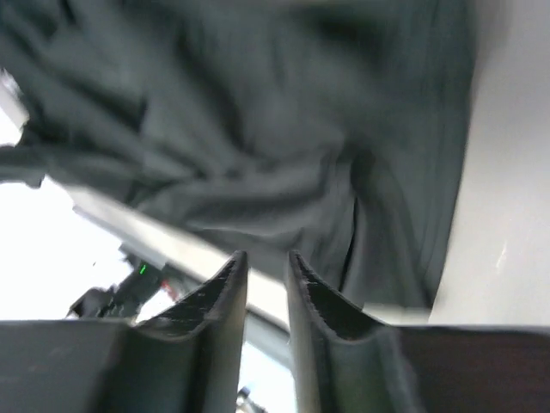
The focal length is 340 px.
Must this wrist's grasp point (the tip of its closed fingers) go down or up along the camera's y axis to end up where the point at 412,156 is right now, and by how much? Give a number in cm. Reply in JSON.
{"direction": "up", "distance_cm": 4.7}

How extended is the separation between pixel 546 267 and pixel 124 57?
30.3 centimetres

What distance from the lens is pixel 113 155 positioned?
38.5 cm

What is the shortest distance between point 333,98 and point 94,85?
0.247m

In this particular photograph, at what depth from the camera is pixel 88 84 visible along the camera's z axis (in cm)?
31.4

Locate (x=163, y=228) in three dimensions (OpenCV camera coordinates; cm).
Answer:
(-15.5, 2.7, 46.9)

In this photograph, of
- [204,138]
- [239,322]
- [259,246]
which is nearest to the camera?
[239,322]

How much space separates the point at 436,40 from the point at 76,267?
0.968 m

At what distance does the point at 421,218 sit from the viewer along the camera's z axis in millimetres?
191

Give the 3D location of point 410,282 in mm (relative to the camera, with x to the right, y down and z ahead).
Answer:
(93, 50, 230)

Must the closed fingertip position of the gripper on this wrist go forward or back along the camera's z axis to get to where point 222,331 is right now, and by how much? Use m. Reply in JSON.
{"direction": "back", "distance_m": 0.068}

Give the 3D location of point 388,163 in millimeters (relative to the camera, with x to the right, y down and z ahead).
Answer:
(61, -24, 180)

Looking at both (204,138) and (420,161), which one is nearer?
(420,161)

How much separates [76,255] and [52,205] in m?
0.155

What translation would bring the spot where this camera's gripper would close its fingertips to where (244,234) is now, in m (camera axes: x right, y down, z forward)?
(-0.026, 0.004, 0.182)

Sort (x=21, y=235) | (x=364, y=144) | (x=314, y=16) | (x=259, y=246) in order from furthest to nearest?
1. (x=21, y=235)
2. (x=259, y=246)
3. (x=364, y=144)
4. (x=314, y=16)

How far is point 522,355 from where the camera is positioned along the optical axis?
33 millimetres

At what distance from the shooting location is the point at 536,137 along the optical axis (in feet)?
0.434

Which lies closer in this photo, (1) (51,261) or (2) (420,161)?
(2) (420,161)

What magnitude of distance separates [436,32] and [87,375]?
0.149 meters

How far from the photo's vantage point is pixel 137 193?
1.351 ft

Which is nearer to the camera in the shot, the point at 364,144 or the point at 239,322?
the point at 239,322

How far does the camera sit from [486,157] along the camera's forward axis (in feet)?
0.487

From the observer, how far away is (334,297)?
9.3 cm

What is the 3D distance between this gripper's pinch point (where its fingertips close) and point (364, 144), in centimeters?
8.2

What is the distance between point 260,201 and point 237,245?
0.096 meters

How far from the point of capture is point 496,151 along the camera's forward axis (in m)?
0.145
